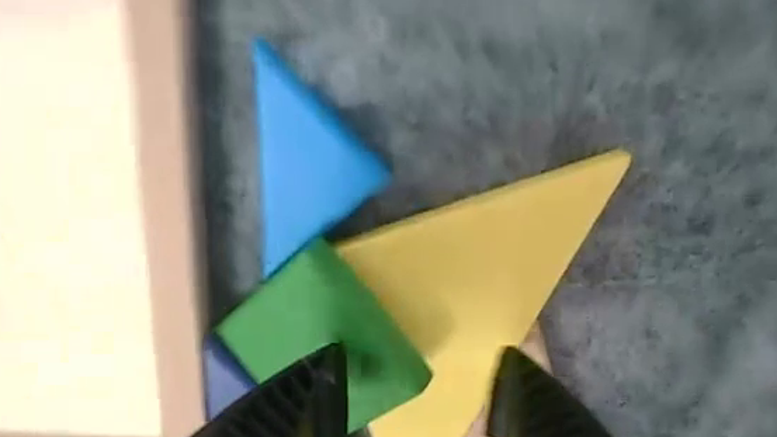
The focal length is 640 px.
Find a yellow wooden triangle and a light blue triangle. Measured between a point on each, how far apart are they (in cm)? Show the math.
Yellow wooden triangle: at (462, 271), depth ≈ 13.1 cm
Light blue triangle: at (319, 172), depth ≈ 12.3 cm
Offset in the image plane ≈ 3.5 cm
Depth offset = 13.1 - 12.3 = 0.8 cm
Total distance = sqrt(offset in the image plane^2 + depth offset^2) = sqrt(3.5^2 + 0.8^2) = 3.6 cm
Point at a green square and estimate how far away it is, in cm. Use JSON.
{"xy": [314, 305], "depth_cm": 12.8}
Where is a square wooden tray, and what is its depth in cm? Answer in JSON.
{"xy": [69, 321], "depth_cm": 14.2}
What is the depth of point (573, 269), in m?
0.138
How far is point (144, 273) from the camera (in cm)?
13.7
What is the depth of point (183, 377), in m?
0.139
